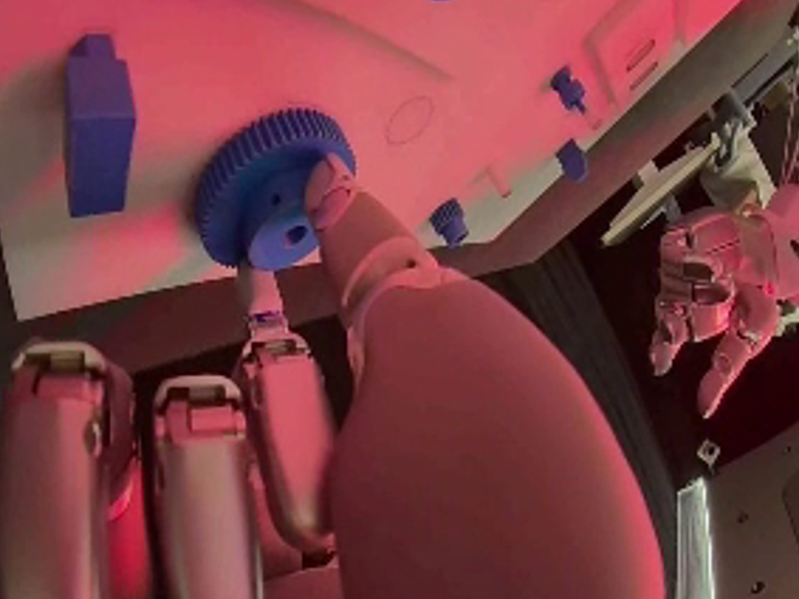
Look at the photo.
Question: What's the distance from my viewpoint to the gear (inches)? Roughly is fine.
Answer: 4

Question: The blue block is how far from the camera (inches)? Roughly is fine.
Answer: 2

